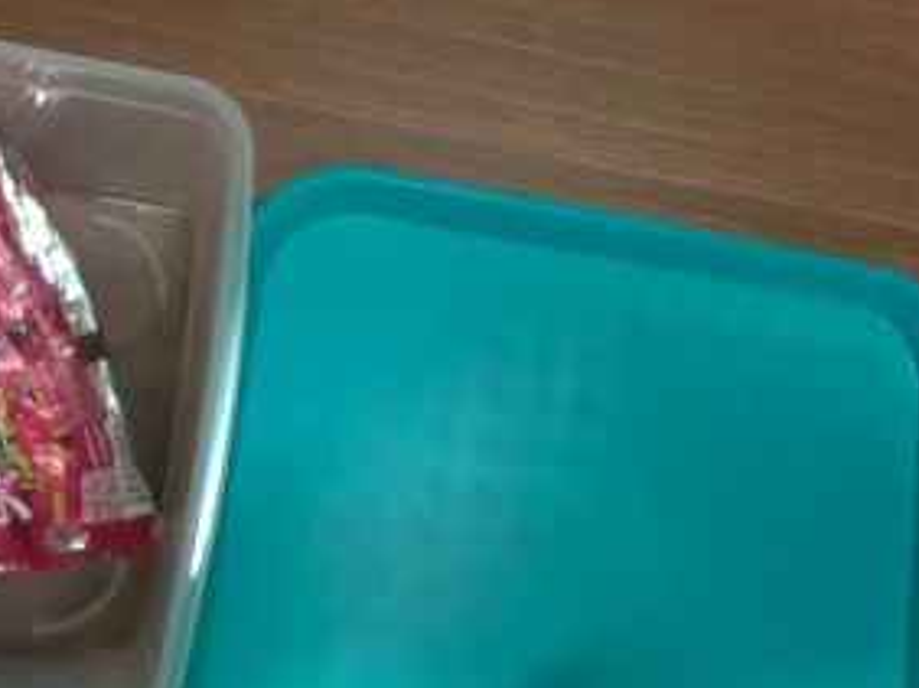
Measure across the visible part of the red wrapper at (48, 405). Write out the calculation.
Real size ≈ 13.3 cm
Endpoints: (14, 158), (71, 562)
Size in pixels = √((71 − 14)² + (562 − 158)²) = 408 px
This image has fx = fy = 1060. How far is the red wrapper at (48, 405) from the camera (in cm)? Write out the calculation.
Depth = focal length × real size ÷ size in pixels = 1060 × 13.3 ÷ 408 = 34.6 cm
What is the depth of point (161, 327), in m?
0.38
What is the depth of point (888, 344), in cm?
43.8
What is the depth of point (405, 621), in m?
0.38
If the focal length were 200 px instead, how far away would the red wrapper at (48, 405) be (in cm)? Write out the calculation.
Depth = focal length × real size ÷ size in pixels = 200 × 13.3 ÷ 408 = 6.5 cm
